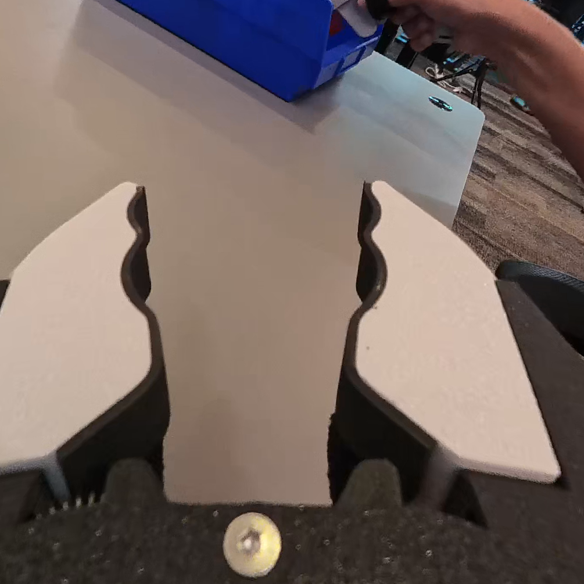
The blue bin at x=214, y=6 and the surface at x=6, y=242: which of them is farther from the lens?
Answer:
the blue bin at x=214, y=6
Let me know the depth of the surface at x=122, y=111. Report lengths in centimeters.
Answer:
~32.1 cm
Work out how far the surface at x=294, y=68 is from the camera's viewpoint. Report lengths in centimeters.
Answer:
~41.0 cm
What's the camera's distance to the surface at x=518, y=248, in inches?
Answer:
~79.7 in
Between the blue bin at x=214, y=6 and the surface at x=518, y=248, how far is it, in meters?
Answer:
~1.913 m
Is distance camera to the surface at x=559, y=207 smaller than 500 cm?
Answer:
yes
